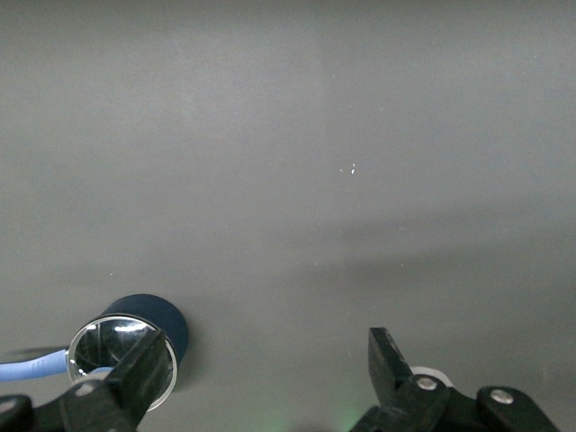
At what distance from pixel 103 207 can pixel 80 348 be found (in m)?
0.23

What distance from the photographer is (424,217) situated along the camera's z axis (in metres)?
0.58

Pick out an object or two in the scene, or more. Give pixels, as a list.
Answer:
- glass lid [148,325]

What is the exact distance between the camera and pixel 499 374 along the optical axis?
64.8 centimetres

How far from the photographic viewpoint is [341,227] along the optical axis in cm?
58.4

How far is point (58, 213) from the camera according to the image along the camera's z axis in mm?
579

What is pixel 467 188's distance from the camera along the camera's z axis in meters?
0.57

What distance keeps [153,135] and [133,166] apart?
2.42 inches

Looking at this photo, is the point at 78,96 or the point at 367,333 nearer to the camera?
the point at 78,96

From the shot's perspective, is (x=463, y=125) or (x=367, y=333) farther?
(x=367, y=333)

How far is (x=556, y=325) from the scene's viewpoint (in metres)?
0.62

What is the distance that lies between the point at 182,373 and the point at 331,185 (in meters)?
0.44

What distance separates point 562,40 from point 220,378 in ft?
2.60

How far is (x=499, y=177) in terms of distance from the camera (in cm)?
56.5

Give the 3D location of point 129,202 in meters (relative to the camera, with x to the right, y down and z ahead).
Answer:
(-0.267, -0.029, 0.574)

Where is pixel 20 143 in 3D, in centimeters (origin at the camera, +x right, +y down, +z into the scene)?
(-43.3, -12.2, 55.2)

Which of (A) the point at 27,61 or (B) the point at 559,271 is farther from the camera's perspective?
(B) the point at 559,271

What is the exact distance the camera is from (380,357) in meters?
0.13
